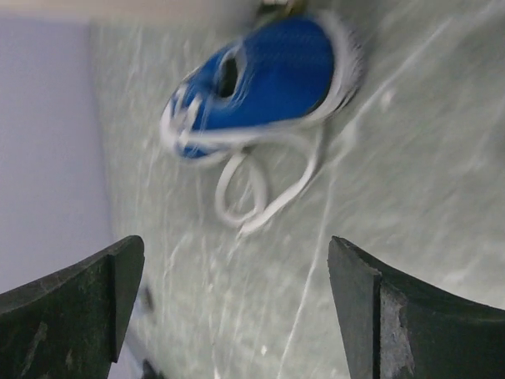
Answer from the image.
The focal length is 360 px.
Left or right of the gripper: the shoe at (275, 83)? Reply in plain English. My answer: right.
fingertips to the shoe at (275, 83), forward component along the approach axis only? Round it. Reply in plain English. 10 centimetres forward.
